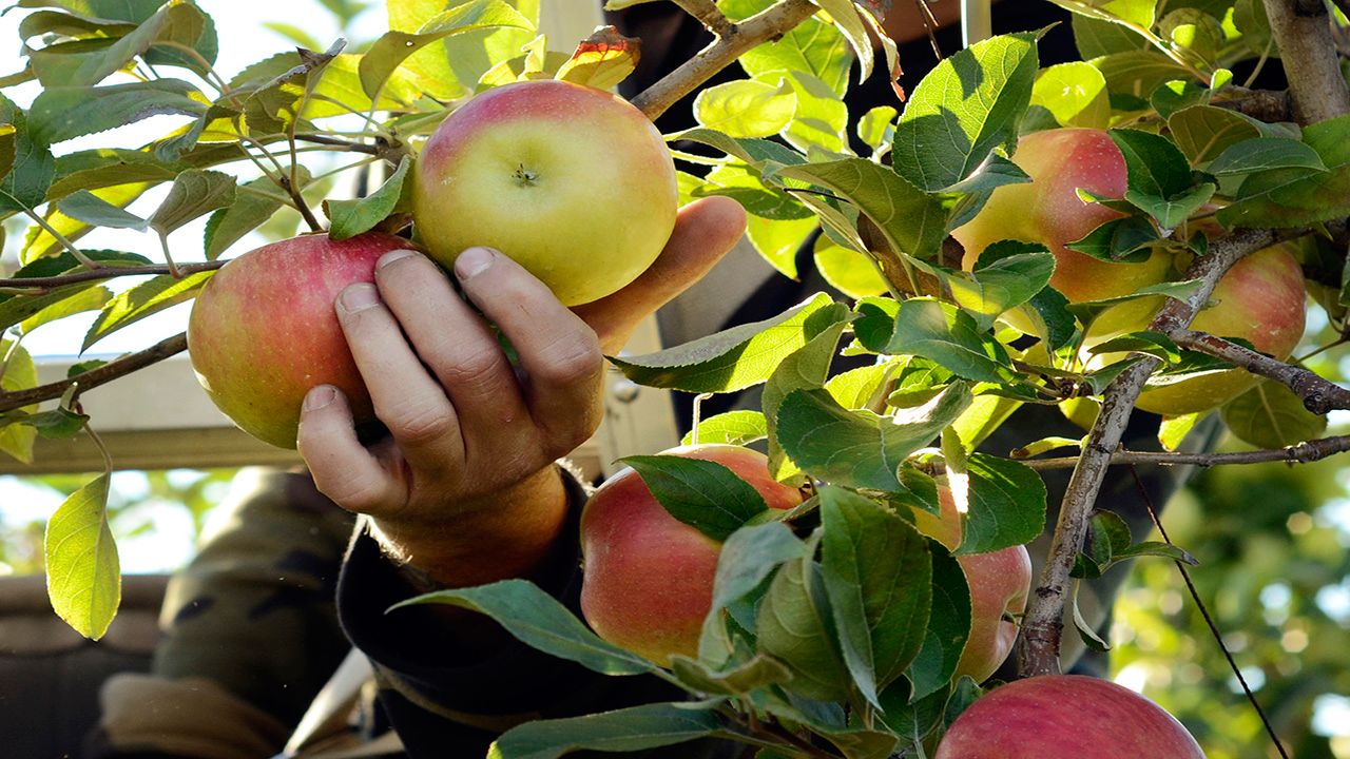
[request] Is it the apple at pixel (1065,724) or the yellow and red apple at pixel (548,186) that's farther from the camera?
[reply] In terms of distance to the camera, between the apple at pixel (1065,724) and the yellow and red apple at pixel (548,186) the larger belongs to the yellow and red apple.
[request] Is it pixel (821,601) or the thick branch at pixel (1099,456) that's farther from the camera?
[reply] In terms of distance to the camera, between pixel (821,601) and the thick branch at pixel (1099,456) the larger belongs to the thick branch at pixel (1099,456).
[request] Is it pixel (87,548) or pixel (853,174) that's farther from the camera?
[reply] In terms of distance to the camera, between pixel (87,548) and pixel (853,174) the larger belongs to pixel (87,548).
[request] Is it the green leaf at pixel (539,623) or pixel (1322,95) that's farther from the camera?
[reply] In terms of distance to the camera, between the green leaf at pixel (539,623) and pixel (1322,95) the larger belongs to pixel (1322,95).
